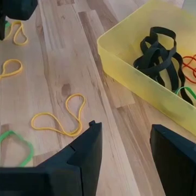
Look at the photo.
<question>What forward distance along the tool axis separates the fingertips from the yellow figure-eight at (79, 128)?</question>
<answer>151 millimeters</answer>
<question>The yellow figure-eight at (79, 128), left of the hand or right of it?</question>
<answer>left</answer>
